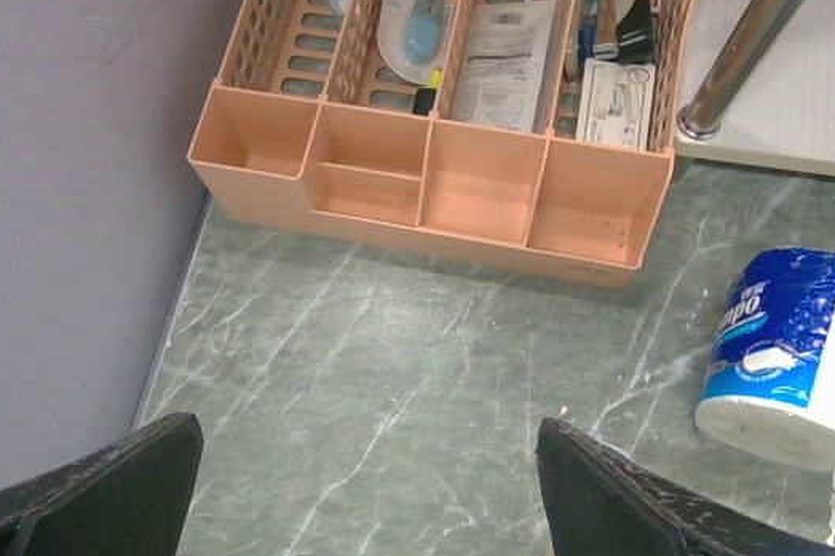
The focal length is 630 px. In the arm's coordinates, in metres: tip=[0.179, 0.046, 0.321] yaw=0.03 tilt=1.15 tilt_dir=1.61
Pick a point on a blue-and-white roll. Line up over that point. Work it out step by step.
Blue-and-white roll: pixel (807, 358)
Where the gripper would land: (415, 500)
Error right in the image ≈ 0.227 m
Error up in the image ≈ 0.072 m
Image right, in the arm's axes = (cos(yaw), sin(yaw)) = (cos(0.03), sin(0.03)) = (1.000, 0.030)
Image up, in the arm's axes = (-sin(yaw), cos(yaw)) = (-0.030, 1.000)
Move = error right * image right + error up * image up = 0.227 * (1.000, 0.030) + 0.072 * (-0.030, 1.000) = (0.225, 0.079) m
Goal = tip + move = (0.179, 0.046) + (0.225, 0.079) = (0.404, 0.125) m
Distance to move = sqrt(0.225^2 + 0.079^2) = 0.238 m
Lined up before moving (within 0.02 m)? 0.238 >= 0.02, so no
